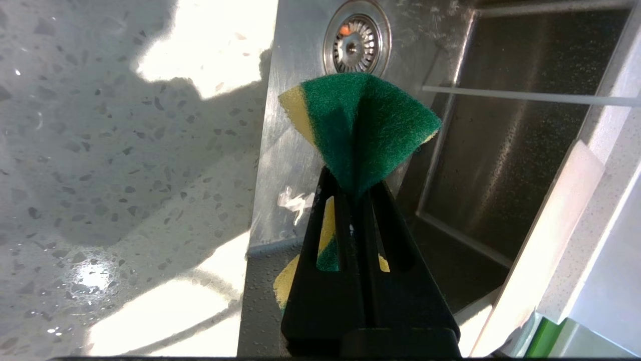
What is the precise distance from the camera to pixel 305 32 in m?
0.364

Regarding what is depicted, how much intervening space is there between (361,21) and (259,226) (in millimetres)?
287

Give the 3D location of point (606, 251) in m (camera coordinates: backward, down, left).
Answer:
(-0.572, 0.117, -0.508)

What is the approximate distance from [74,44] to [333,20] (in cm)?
35.0

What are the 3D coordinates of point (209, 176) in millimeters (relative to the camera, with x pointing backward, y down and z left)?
(-114, -3, 39)

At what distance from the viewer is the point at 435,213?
604 mm

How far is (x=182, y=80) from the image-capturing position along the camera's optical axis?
0.318 feet

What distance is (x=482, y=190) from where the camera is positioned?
538mm

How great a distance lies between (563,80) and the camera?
0.442 meters

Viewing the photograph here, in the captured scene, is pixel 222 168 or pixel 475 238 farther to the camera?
pixel 475 238

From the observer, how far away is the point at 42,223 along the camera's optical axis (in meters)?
0.088

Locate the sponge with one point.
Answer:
(360, 125)

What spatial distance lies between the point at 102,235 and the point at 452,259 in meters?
0.511

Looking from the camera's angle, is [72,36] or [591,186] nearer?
[72,36]

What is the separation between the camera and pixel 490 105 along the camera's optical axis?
0.514 metres

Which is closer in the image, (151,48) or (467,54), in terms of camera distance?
(151,48)

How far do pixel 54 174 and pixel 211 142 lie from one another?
4.3 cm

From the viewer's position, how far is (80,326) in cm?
10.3
